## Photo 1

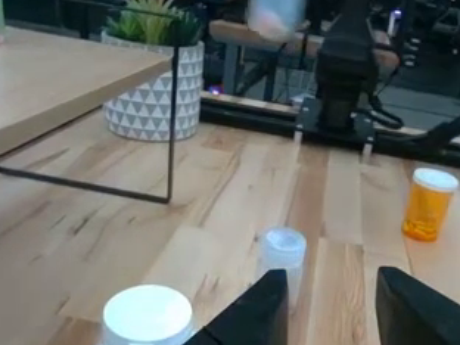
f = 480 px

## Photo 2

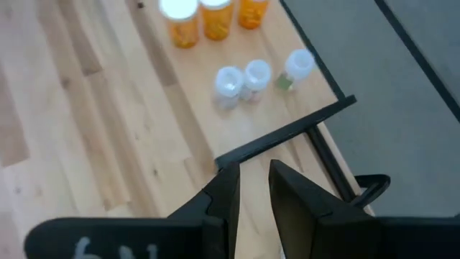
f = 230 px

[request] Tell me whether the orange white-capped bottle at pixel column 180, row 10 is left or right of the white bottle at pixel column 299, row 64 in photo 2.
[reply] Left.
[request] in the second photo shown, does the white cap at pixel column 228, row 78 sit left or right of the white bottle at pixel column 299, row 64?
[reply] Left.
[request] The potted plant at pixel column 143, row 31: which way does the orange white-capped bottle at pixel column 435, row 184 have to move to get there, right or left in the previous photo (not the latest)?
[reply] Left.
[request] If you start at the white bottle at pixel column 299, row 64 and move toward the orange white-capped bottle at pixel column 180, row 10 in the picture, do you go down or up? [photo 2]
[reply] Up.
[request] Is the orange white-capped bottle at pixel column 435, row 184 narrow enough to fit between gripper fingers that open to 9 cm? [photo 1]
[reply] Yes.
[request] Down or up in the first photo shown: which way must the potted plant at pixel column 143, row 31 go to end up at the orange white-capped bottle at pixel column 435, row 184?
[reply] Down.
